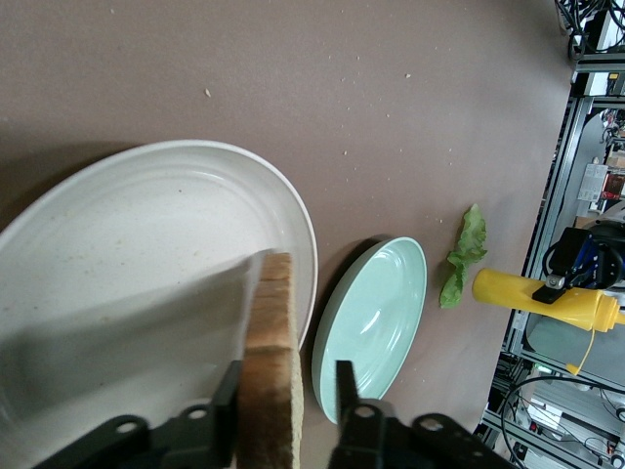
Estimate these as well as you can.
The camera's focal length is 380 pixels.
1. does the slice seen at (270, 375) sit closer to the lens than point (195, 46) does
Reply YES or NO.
YES.
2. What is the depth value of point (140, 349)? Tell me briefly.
Point (140, 349) has a depth from the camera of 19.6 centimeters.
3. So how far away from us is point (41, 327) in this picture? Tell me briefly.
The distance from the camera to point (41, 327) is 15.6 centimeters.
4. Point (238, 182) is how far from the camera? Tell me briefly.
Relative to the camera, point (238, 182) sits at a depth of 21.6 centimeters.
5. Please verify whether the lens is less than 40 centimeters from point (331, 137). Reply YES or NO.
YES.
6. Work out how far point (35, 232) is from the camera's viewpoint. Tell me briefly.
From the viewpoint of this photo, point (35, 232) is 14.0 centimeters away.
